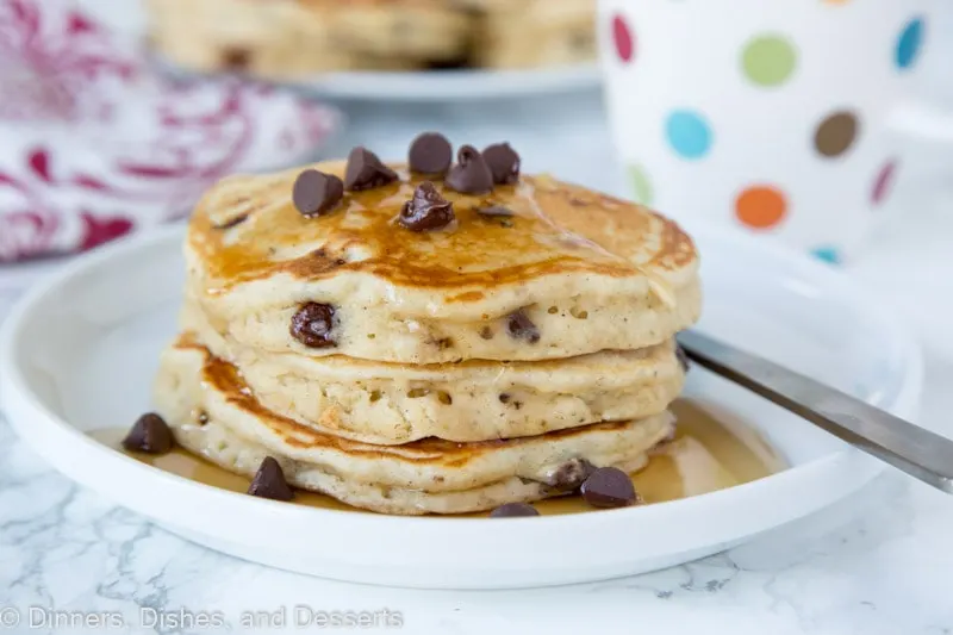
[request] whats closer to the camera pixel [726, 250] or the pancake at [384, 467]
(a) pixel [726, 250]
(b) the pancake at [384, 467]
[reply] b
[request] What's the depth of the chocolate chip at [427, 210] in this frame?
(a) 0.177 meters
(b) 0.695 meters
(c) 0.351 meters
(d) 0.089 meters
[reply] c
[request] Depth of the top pancake at [443, 269] from the viewer?
(a) 0.341 meters
(b) 0.710 meters
[reply] a
[request] camera distance: pixel [770, 85] less than pixel [344, 361]?
(a) No
(b) Yes
[reply] a
[request] Camera-to-pixel [684, 473] range?
(a) 3.502 meters
(b) 1.644 meters
(c) 0.362 meters
(d) 0.771 meters
[reply] c
[request] Any idea how far the top pancake at [443, 269] is from the chocolate chip at [427, 210]?
[reply] 0.017 meters
[request] If I drew a straight line from the pancake at [384, 467] to pixel [770, 85], how long would it be?
(a) 0.331 meters
(b) 0.568 meters
(c) 0.193 meters
(d) 0.975 meters
[reply] c
